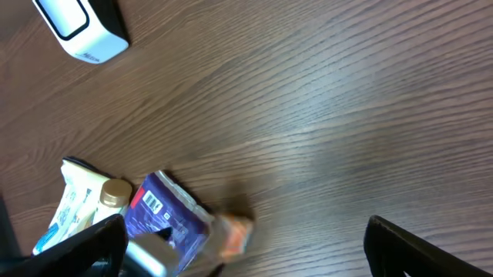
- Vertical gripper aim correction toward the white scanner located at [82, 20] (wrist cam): up
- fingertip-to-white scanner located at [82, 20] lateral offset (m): left 0.24
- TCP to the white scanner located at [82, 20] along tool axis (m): 0.33
